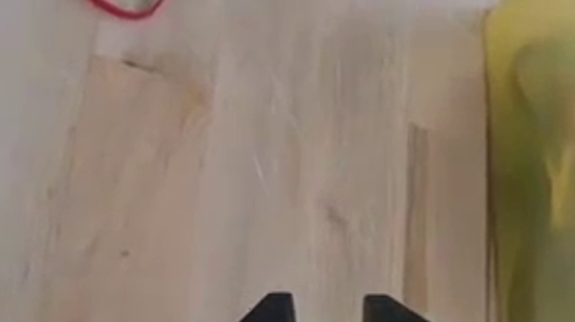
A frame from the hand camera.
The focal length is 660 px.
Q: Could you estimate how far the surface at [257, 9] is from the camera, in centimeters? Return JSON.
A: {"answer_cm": 26.0}
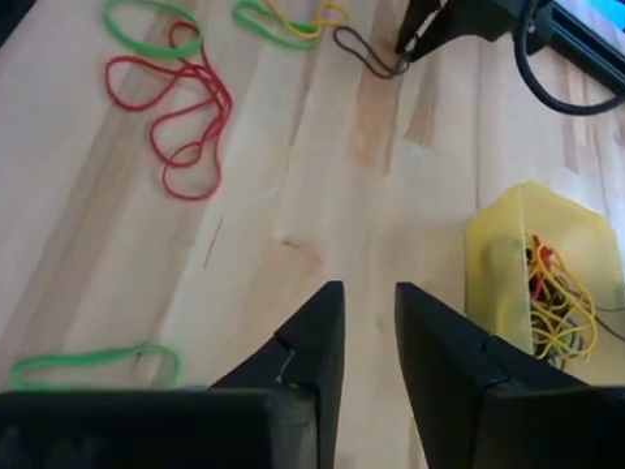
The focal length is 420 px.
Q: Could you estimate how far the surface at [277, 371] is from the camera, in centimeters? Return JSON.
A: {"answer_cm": 6.2}
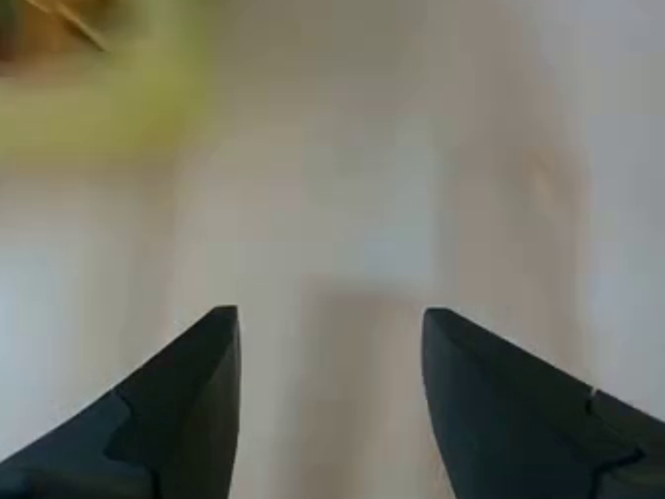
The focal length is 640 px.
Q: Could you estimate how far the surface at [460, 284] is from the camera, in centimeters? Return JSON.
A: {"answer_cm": 20.4}
